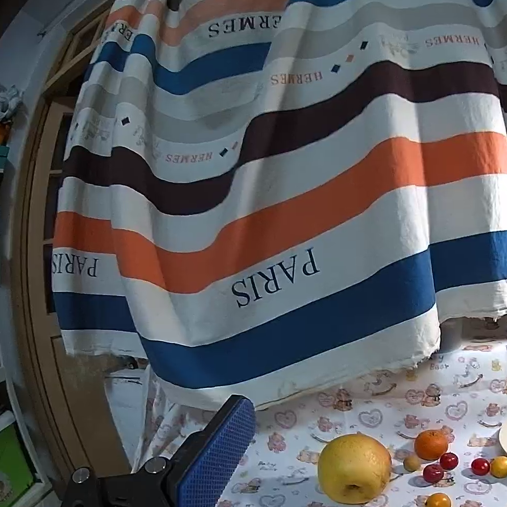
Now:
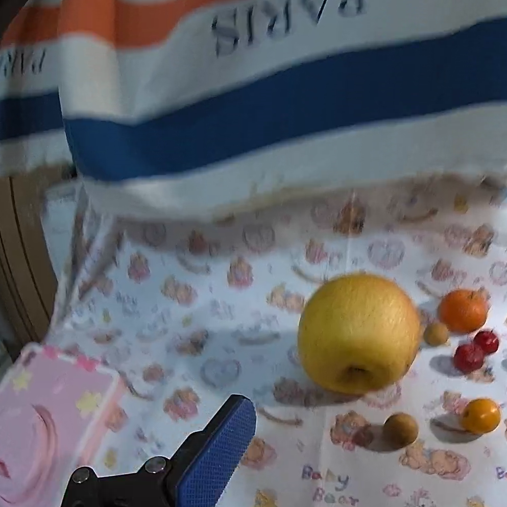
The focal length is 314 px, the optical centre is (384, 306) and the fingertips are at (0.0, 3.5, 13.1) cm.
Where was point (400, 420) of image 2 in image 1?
out of view
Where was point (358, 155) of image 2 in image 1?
[334, 367]
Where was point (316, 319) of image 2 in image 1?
[325, 462]
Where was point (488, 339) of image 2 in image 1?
[449, 458]
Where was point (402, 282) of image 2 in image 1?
[386, 434]
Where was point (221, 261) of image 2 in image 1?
[262, 435]
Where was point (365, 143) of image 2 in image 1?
[336, 360]
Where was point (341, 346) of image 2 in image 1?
[340, 474]
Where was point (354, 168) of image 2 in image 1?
[334, 373]
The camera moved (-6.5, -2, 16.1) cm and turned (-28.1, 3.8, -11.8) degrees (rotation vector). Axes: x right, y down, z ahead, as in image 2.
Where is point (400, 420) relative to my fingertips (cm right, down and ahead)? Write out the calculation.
In image 1: out of view, so can't triangulate
Depth ~ 19.9 cm
Right of the camera ~ 1.0 cm
Down from the camera ~ 7.5 cm
From the fingertips = (right, down, depth) - fingertips = (1.0, 7.5, 19.9) - (0.0, 3.5, 13.1) = (1.0, 4.0, 6.8) cm
Between the fingers? no
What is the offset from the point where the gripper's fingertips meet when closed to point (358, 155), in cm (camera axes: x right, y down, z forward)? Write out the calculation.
In image 1: (334, 367)
Lens distortion: large, but it mostly cancels out here
Corrected for the turn = (334, 367) rotated by (28.1, -3.8, 11.8) degrees = (315, 195)
Shift in x = 315 - 358 = -43 px
Pixels from centre = 315 - 384 = -69 px
Depth = (focal length * move right - pixels from centre * move ahead) / shift = (314 * (-6.5) - (-69) * 16.1) / (-43) = (-2041 - (-1110.9)) / (-43) = -930.1 / (-43) = 21.6 cm
Right of the camera ~ -2.0 cm
Down from the camera ~ -11.4 cm
From the fingertips = (right, down, depth) - fingertips = (-2.0, -11.4, 21.6) - (0.0, 3.5, 13.1) = (-2.0, -14.9, 8.5) cm
Between the fingers? no
